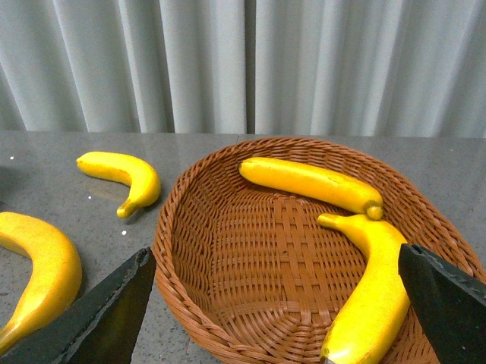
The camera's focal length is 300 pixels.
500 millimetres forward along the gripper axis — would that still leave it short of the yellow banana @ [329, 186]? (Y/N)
N
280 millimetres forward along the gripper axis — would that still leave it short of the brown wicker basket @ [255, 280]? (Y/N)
N
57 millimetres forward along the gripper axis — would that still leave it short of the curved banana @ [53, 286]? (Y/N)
Y
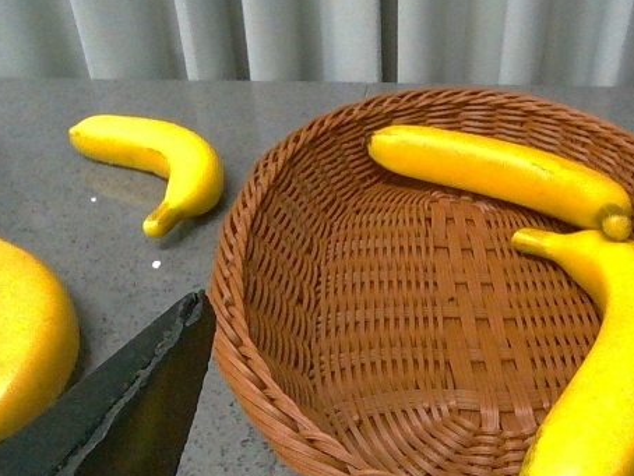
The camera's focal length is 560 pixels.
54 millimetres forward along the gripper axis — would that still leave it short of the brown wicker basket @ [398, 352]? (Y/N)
Y
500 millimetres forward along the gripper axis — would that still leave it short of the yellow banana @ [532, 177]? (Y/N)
N
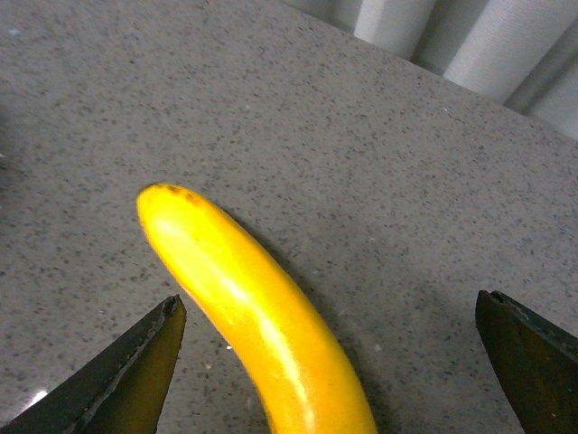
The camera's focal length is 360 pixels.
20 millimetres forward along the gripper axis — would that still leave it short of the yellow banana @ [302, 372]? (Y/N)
N
